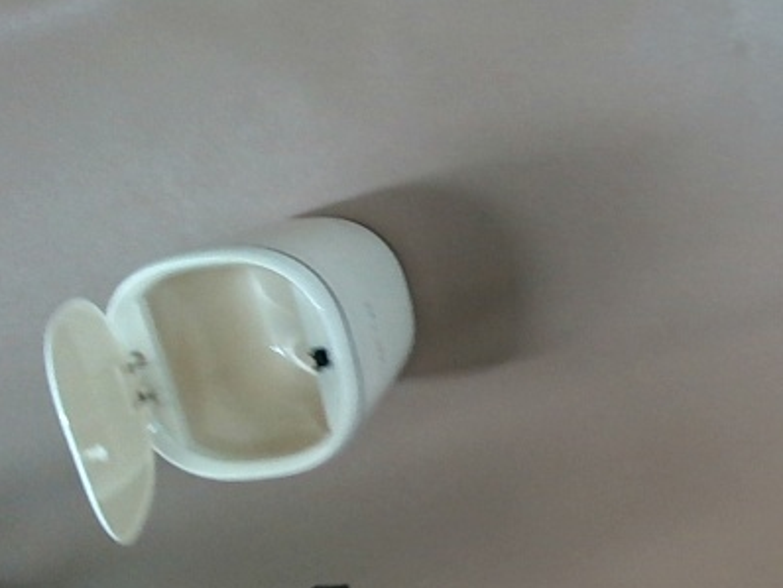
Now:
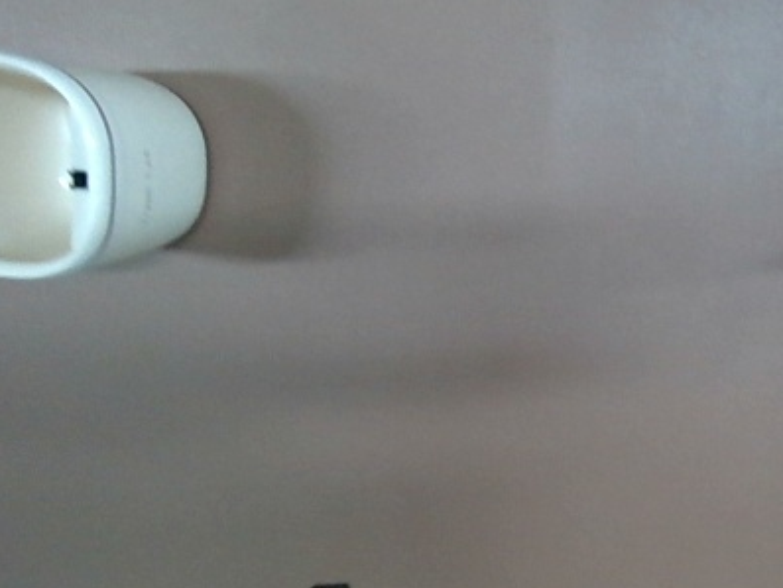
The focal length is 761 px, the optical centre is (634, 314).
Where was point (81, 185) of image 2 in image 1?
[325, 363]
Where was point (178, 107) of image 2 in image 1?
[368, 238]
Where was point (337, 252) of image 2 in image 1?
[562, 339]
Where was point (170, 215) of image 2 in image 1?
[397, 355]
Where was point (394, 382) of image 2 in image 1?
[653, 457]
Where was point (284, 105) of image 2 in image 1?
[470, 201]
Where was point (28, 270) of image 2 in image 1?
[300, 461]
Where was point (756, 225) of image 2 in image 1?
out of view
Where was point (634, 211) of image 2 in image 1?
out of view
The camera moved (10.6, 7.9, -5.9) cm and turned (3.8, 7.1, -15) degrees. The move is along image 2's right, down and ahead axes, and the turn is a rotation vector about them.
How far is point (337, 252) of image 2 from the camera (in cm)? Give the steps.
Match in image 1: (562, 339)
Lens distortion: small
Corrected for the turn = (562, 339) rotated by (-3.8, -7.1, 15) degrees = (455, 358)
Shift in x = 455 − 337 = 118 px
Pixels from centre = 455 − 634 = -179 px
Depth = (focal length × move right − pixels from centre × move ahead) ÷ shift = (761 × 10.6 − (-179) × (-5.9)) ÷ 118 = (8066.6 − 1056.1) ÷ 118 = 7010.5 ÷ 118 = 59.4 cm
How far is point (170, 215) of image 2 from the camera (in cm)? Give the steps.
Match in image 1: (397, 355)
Lens distortion: small
Corrected for the turn = (397, 355) rotated by (-3.8, -7.1, 15) degrees = (279, 330)
Shift in y = 330 − 215 = 115 px
Pixels from centre = 330 − 314 = 16 px
Depth = (focal length × move down − pixels from centre × move ahead) ÷ shift = (761 × 7.9 − 16 × (-5.9)) ÷ 115 = (6011.9 − (-94.4)) ÷ 115 = 6106.3 ÷ 115 = 53.1 cm
